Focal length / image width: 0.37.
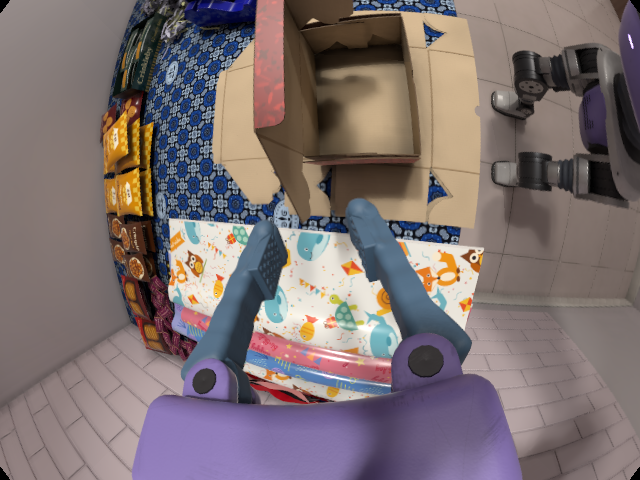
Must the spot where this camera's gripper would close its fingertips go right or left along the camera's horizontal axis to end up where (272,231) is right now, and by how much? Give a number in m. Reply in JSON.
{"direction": "left", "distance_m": 0.023}

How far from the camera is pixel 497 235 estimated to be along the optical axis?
876 millimetres

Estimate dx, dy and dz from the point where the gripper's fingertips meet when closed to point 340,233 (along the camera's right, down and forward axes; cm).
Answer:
(3.1, -0.5, 18.6)

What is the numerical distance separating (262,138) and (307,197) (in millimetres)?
94

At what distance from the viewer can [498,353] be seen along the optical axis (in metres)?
0.548

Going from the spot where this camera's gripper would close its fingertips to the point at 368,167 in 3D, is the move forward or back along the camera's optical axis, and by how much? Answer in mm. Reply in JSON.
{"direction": "forward", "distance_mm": 150}

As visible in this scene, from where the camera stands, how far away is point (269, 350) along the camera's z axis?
382mm

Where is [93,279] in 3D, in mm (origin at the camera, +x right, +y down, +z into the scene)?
(-695, 121, 480)

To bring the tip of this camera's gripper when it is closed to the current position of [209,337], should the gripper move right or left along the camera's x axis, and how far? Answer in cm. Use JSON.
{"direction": "left", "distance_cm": 3.8}

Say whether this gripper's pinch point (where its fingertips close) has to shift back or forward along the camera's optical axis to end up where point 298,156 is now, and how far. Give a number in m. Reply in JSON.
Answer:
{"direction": "forward", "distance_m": 0.075}

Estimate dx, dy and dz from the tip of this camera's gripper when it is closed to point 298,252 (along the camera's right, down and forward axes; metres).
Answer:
(-0.029, 0.023, 0.210)

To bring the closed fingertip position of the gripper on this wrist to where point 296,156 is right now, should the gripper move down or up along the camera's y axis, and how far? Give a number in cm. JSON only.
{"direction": "up", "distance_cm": 7.1}

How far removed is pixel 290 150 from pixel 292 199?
1.86 inches

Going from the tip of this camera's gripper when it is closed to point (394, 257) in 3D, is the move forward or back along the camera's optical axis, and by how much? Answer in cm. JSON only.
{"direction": "back", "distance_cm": 4.7}

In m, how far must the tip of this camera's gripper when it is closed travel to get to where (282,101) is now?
0.078

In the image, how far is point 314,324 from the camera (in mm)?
348

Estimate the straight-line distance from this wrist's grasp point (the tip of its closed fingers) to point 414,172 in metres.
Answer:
0.198

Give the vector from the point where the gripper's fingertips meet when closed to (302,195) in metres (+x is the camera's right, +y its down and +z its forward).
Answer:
(-0.012, -0.034, 0.067)

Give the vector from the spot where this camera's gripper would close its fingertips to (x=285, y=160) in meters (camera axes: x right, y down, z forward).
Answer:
(-0.023, -0.055, 0.034)

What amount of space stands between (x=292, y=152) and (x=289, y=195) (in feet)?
0.163
